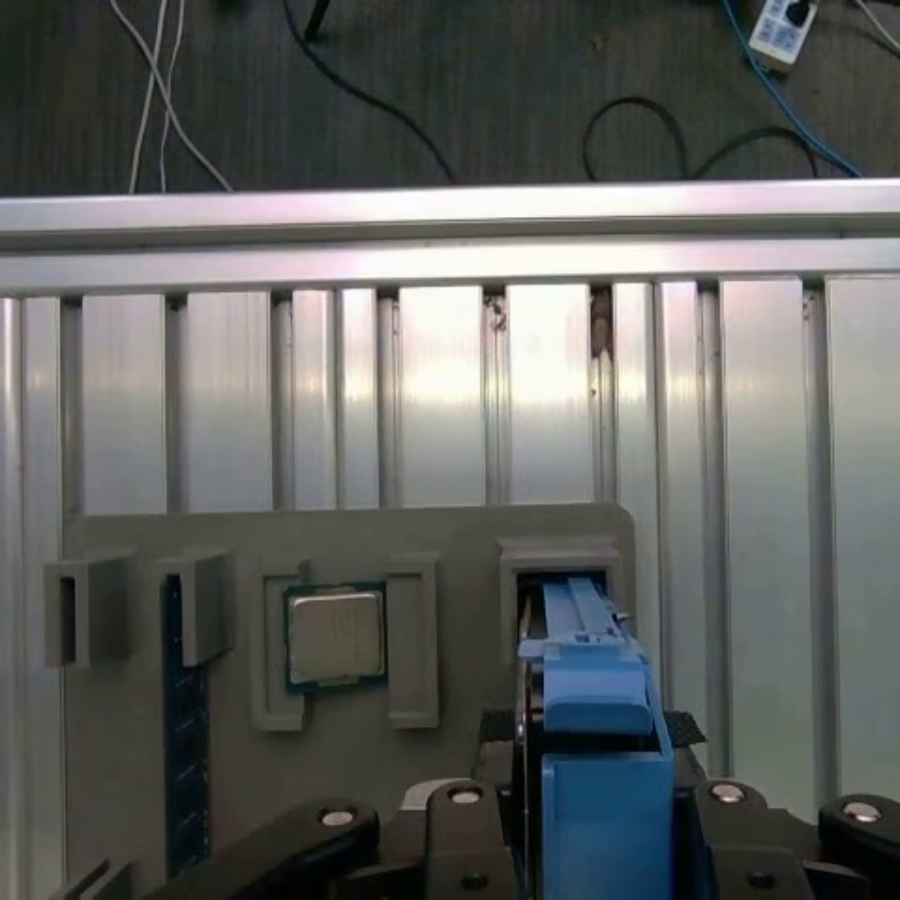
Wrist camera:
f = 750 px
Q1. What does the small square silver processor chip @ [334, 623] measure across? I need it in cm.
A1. 3.2 cm

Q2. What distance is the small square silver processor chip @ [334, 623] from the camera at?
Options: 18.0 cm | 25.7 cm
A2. 25.7 cm

